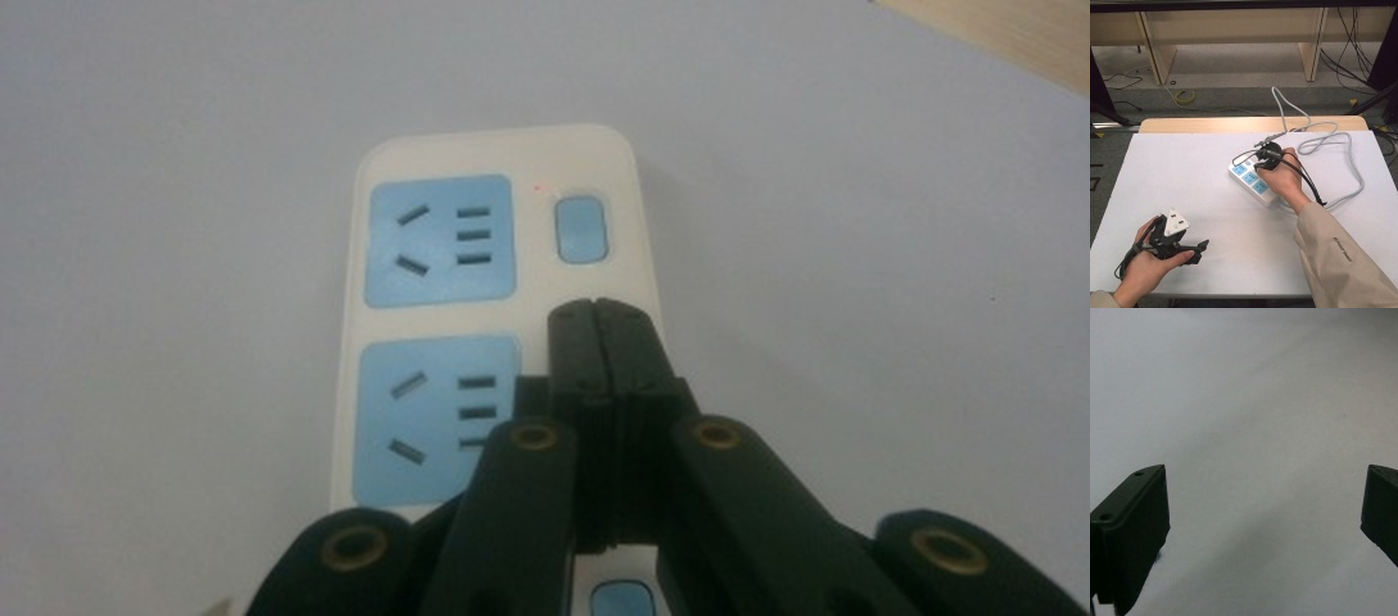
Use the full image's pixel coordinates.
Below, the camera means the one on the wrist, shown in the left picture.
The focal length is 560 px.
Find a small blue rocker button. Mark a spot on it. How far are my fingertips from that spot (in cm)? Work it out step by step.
Where the fingertips would meet: pixel (588, 350), depth: about 11.2 cm
Small blue rocker button: pixel (576, 229), depth: about 13.2 cm
Forward = object depth - fingertip depth = 13.2 - 11.2 = 2.0 cm
Right of the fingertips: about -0.1 cm
Down from the fingertips: about -2.7 cm
Total distance = sqrt(forward^2 + right^2 + down^2) = sqrt(2.0^2 + (-0.1)^2 + (-2.7)^2) = 3.4 cm
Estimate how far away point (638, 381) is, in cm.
8.0
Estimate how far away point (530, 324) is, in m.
0.12
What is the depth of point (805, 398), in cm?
14.4
